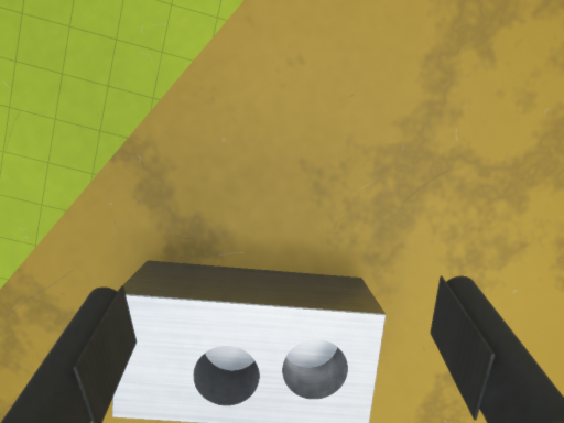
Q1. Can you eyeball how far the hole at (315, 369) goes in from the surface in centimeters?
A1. 2.6

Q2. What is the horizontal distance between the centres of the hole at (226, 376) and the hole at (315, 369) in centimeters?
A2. 4.1

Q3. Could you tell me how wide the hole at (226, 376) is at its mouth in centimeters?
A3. 3.0

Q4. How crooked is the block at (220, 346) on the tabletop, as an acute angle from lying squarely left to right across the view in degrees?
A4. 5

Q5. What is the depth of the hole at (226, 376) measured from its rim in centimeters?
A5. 2.8

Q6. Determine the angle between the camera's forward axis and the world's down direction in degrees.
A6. 11

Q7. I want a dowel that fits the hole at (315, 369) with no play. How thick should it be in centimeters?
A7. 3.0

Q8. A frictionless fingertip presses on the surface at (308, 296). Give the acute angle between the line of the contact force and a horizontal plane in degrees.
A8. 0

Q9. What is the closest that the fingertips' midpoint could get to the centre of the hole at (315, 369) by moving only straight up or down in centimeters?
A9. 5.3

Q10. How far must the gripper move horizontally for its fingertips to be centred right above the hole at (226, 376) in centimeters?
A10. 5.8

